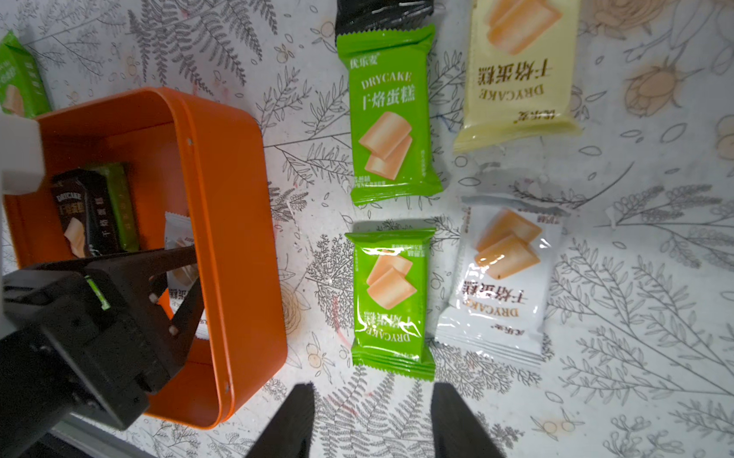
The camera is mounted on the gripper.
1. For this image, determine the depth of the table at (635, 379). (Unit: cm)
Approx. 14.2 centimeters
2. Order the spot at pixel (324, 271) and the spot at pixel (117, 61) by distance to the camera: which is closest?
The spot at pixel (324, 271)
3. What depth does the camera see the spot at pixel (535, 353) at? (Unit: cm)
Approx. 15.1 centimeters
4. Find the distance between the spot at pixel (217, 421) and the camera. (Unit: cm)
Approx. 16.7 centimeters
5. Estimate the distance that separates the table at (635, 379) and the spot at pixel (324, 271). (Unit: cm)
Approx. 17.7 centimeters
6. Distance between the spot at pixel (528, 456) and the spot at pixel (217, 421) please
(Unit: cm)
Approx. 18.0 centimeters
